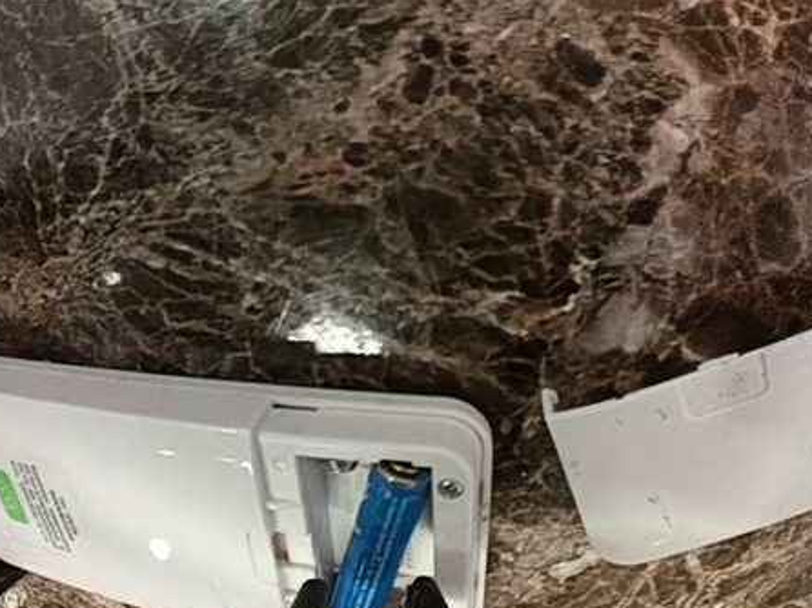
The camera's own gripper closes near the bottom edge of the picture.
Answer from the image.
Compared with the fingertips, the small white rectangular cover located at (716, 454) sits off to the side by 53 mm to the right.
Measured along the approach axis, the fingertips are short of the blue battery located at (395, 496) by 8 mm.
